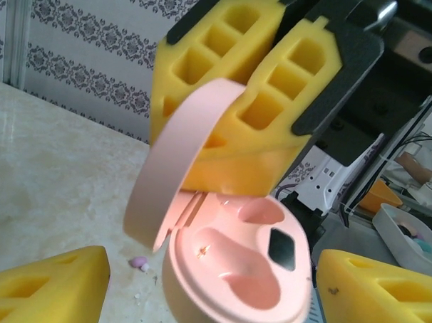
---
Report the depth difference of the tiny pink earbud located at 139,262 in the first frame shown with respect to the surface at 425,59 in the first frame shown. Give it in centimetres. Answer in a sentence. The tiny pink earbud located at 139,262 in the first frame shown is farther by 31.4 cm.
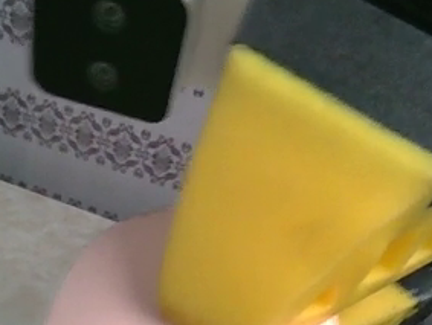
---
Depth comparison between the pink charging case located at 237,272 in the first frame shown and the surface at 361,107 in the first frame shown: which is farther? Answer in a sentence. The surface at 361,107 in the first frame shown is more distant.
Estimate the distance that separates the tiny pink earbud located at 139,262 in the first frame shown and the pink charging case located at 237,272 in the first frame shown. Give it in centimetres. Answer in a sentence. It's about 38.0 cm.
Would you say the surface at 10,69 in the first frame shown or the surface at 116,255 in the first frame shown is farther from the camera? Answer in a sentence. The surface at 10,69 in the first frame shown is farther.
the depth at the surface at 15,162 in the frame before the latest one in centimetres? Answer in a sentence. It's roughly 49.6 cm from the lens.
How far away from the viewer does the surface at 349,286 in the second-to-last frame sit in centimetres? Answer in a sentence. It's 7.2 cm away.
